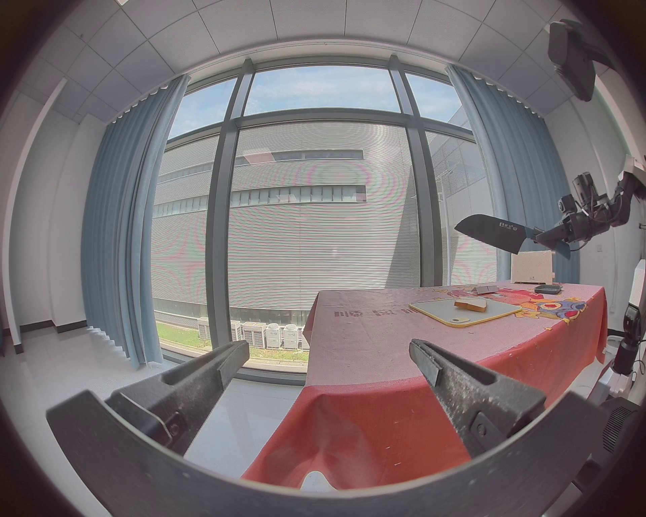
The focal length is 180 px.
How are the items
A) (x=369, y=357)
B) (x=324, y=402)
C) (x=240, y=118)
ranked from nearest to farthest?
(x=324, y=402), (x=369, y=357), (x=240, y=118)

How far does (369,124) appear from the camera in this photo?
1.147 meters

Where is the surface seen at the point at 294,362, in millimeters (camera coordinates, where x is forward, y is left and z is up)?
(1164, 199, -761)

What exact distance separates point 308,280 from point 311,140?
3.319 ft

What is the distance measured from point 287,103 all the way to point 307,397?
175.6 centimetres

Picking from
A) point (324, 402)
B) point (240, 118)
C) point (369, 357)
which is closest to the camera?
point (324, 402)

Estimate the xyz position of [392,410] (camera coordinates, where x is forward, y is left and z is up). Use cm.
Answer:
(13.6, -7.0, -15.4)

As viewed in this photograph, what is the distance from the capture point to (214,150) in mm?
1102

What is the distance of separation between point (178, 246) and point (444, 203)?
2.028 meters

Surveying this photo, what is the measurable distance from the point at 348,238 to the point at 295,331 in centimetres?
73.5

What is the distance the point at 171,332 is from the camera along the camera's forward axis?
1133 millimetres

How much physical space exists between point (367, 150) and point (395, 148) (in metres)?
0.226

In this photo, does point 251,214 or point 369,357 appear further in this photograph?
point 251,214

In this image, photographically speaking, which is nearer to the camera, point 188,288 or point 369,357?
point 369,357

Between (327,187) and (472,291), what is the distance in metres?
1.019

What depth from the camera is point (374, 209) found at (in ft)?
3.807

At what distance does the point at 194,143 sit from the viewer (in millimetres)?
1105

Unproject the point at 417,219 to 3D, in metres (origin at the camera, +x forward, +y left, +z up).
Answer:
(1.163, -0.680, 0.273)

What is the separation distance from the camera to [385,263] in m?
1.162

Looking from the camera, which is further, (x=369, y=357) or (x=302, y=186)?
(x=302, y=186)

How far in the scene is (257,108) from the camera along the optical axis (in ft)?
3.831

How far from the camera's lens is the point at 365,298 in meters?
0.553

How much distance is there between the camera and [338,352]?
0.729 ft
